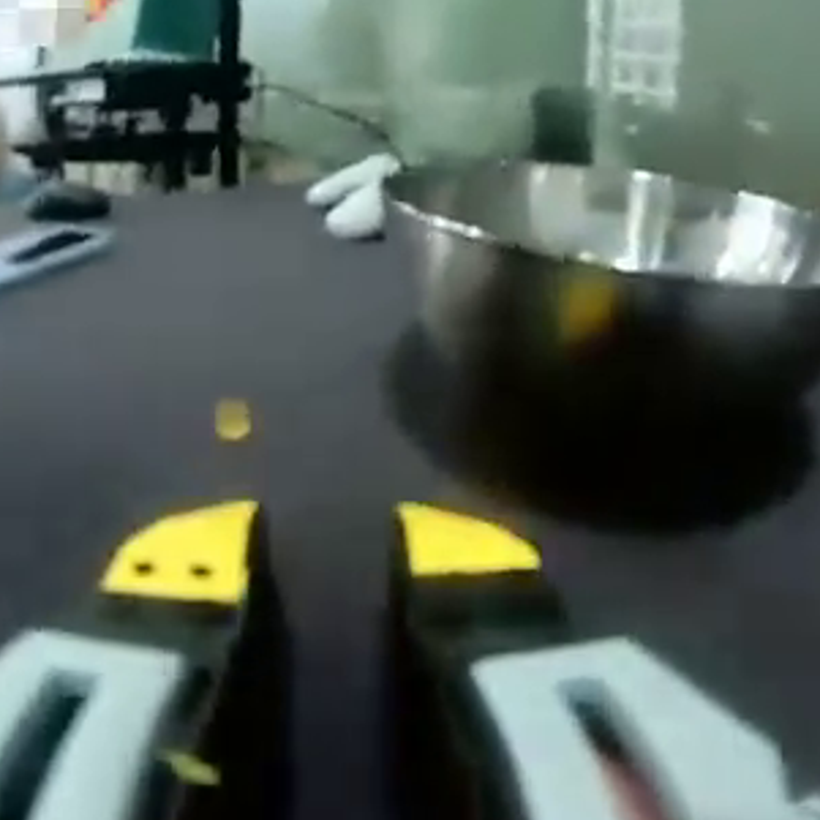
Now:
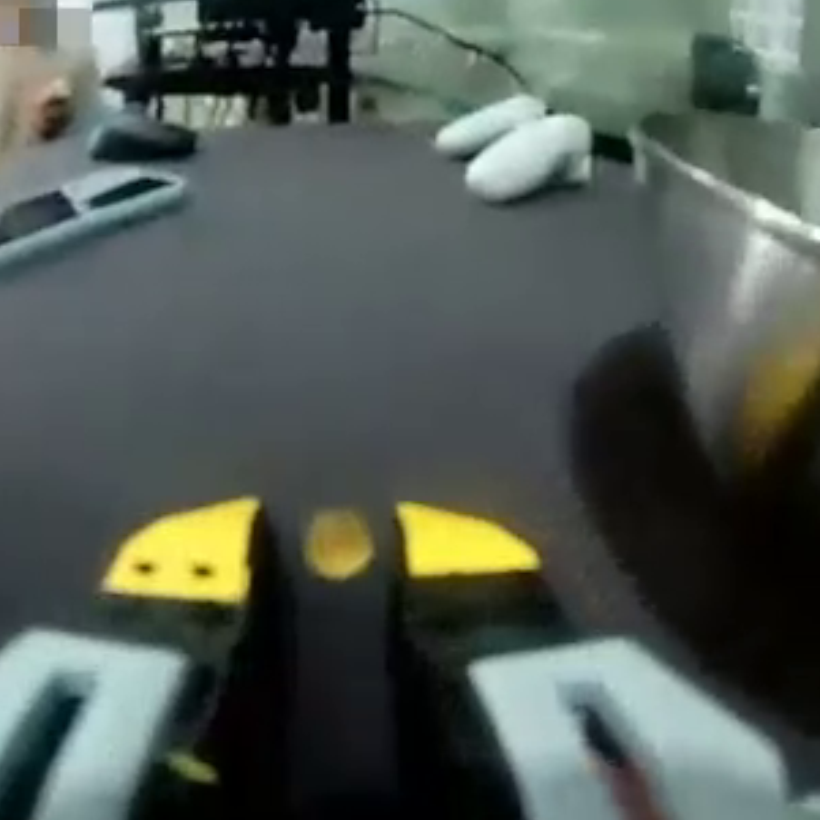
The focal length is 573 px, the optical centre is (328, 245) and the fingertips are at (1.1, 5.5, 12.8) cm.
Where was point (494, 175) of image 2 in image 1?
[346, 221]
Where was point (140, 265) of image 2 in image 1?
[78, 303]
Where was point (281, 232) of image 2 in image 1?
[187, 271]
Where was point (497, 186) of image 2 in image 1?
[347, 229]
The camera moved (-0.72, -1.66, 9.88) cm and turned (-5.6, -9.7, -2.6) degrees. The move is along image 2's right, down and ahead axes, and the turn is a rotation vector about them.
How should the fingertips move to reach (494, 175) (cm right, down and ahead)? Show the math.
Match in image 1: (346, 221)
Lens distortion: too large to triangulate
Depth ~ 35.8 cm
Right of the camera ~ 10.8 cm
Down from the camera ~ -4.5 cm
From the fingertips = (right, down, depth) - fingertips = (10.8, -4.5, 35.8) - (1.1, 5.5, 12.8) = (9.7, -10.0, 23.0) cm
Would closing now pinch that exact spot? no
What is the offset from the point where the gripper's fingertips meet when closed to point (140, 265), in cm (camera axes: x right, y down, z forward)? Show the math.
Match in image 1: (78, 303)
Lens distortion: too large to triangulate
Depth ~ 26.1 cm
Right of the camera ~ -8.9 cm
Down from the camera ~ 1.0 cm
From the fingertips = (right, down, depth) - fingertips = (-8.9, 1.0, 26.1) - (1.1, 5.5, 12.8) = (-10.0, -4.5, 13.3) cm
Would closing now pinch that exact spot? no
